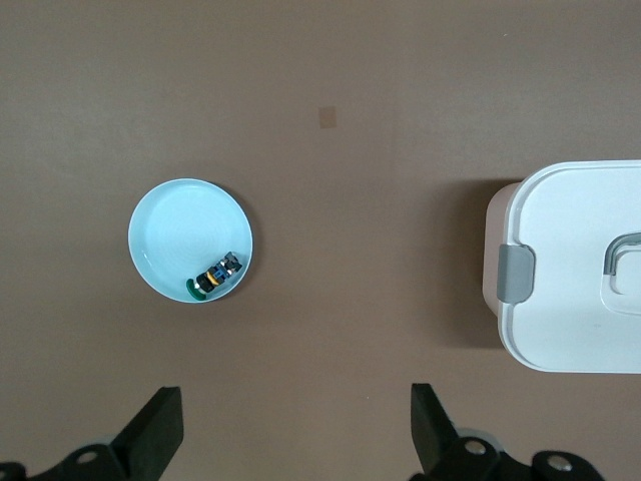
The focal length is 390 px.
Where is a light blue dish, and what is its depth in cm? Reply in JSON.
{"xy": [187, 222], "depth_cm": 58.3}
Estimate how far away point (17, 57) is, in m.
0.56
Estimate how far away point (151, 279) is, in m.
0.59
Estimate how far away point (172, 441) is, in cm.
14.1
